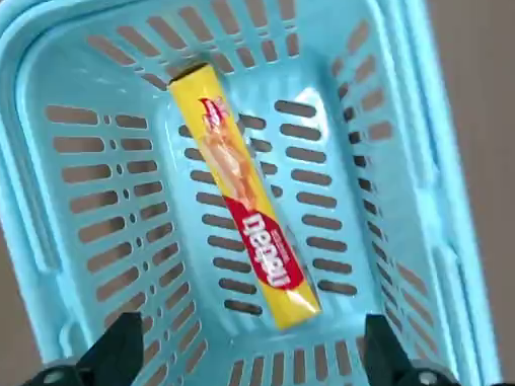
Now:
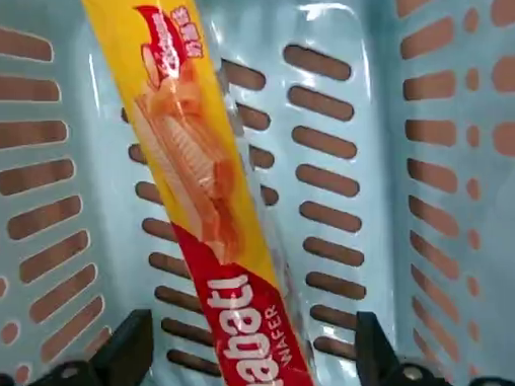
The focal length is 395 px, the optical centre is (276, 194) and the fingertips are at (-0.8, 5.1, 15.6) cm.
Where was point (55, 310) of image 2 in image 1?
[163, 261]
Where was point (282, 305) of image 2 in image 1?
[280, 230]
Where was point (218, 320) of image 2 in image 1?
[249, 240]
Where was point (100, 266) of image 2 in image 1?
[181, 244]
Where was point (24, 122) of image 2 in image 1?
[139, 161]
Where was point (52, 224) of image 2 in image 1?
[156, 215]
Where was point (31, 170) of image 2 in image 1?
[145, 186]
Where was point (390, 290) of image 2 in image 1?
[361, 242]
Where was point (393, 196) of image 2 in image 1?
[352, 181]
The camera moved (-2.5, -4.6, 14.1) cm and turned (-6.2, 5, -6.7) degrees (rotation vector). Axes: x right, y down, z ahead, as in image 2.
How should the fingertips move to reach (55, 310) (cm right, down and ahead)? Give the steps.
Same point in image 1: (163, 261)
Lens distortion: small
Without the rotation = (163, 261) rotated by (6.2, -5, 6.7) degrees = (121, 203)
Shift in y = 203 - 310 = -107 px
Pixels from centre = 203 - 194 = 9 px
Depth = (focal length * move down - pixels from centre * move ahead) / shift = (395 * (-4.6) - 9 * 14.1) / (-107) = (-1817 - 126.9) / (-107) = -1943.9 / (-107) = 18.2 cm
Right of the camera = (x - centre x) * depth / focal length = (55 - 276) * 18.2 / 395 = -10.2 cm
Down from the camera = (y - centre y) * depth / focal length = (310 - 194) * 18.2 / 395 = 5.3 cm
From the fingertips = (right, down, depth) - fingertips = (-10.2, 5.3, 18.2) - (-0.8, 5.1, 15.6) = (-9.4, 0.2, 2.6) cm
Between the fingers? no
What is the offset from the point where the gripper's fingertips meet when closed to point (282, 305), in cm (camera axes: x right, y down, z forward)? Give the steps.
Same point in image 1: (280, 230)
Lens distortion: small
Without the rotation = (280, 230) rotated by (6.2, -5, 6.7) degrees = (244, 185)
Shift in y = 185 - 305 = -120 px
Pixels from centre = 185 - 194 = -9 px
Depth = (focal length * move down - pixels from centre * move ahead) / shift = (395 * (-4.6) - (-9) * 14.1) / (-120) = (-1817 - (-126.9)) / (-120) = -1690.1 / (-120) = 14.1 cm
Right of the camera = (x - centre x) * depth / focal length = (282 - 276) * 14.1 / 395 = 0.2 cm
Down from the camera = (y - centre y) * depth / focal length = (305 - 194) * 14.1 / 395 = 4.0 cm
From the fingertips = (right, down, depth) - fingertips = (0.2, 4.0, 14.1) - (-0.8, 5.1, 15.6) = (1.0, -1.1, -1.5) cm
Between the fingers? maybe
